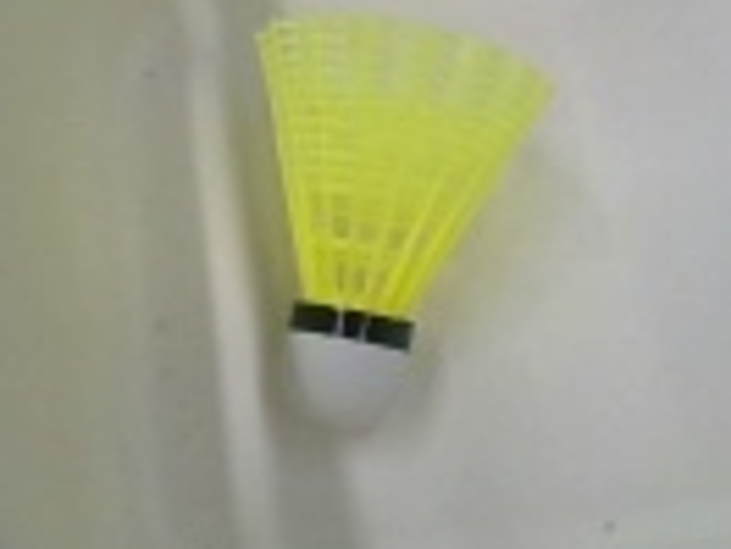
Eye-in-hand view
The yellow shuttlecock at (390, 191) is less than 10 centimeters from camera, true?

nope

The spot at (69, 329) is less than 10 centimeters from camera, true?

nope

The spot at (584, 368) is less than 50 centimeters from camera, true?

yep

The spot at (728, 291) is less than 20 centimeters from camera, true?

nope

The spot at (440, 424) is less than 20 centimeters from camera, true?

nope

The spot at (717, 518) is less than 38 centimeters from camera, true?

yep

